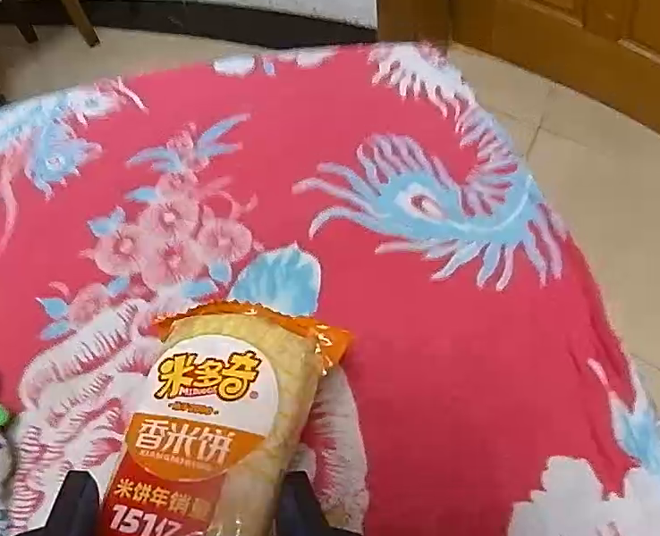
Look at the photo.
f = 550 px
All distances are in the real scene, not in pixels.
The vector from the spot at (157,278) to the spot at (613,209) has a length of one hundred six centimetres.
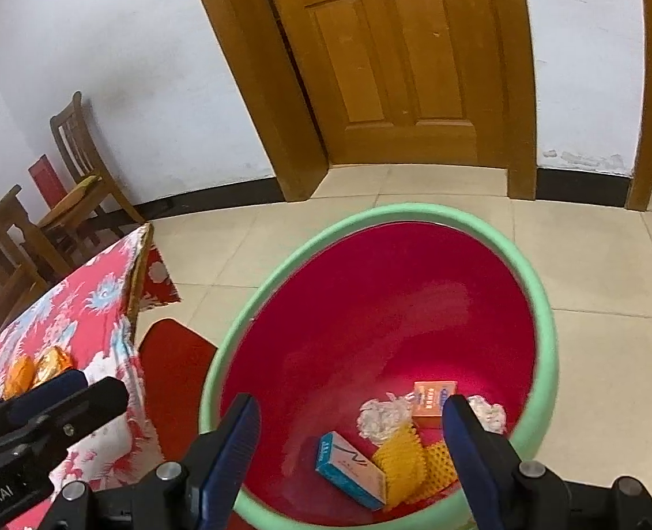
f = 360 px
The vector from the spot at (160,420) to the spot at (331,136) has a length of one hundred forty centimetres.
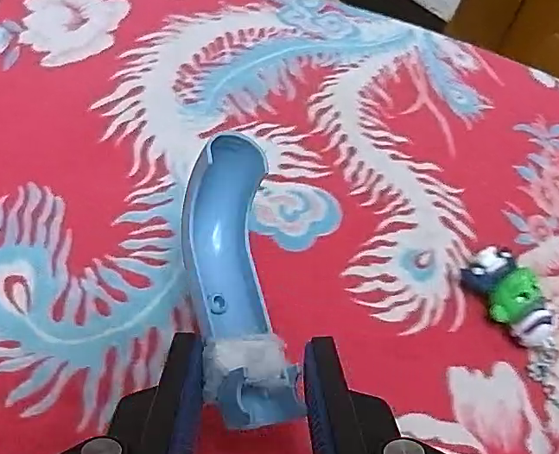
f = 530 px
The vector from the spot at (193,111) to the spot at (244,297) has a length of twelve centimetres.
